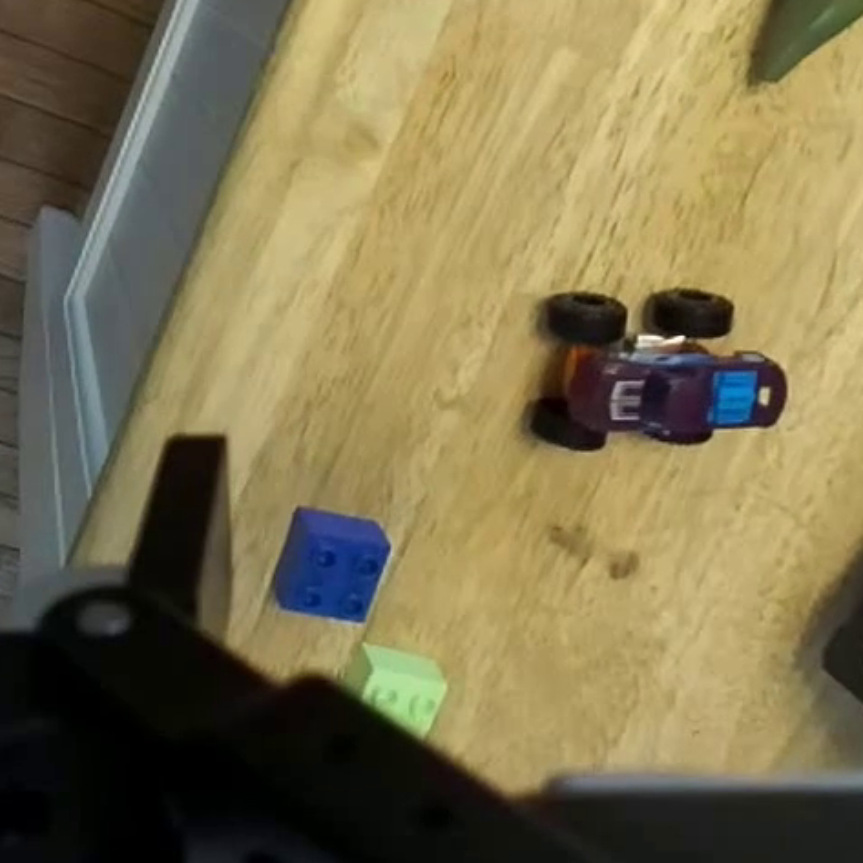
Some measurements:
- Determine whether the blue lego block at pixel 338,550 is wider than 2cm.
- Yes
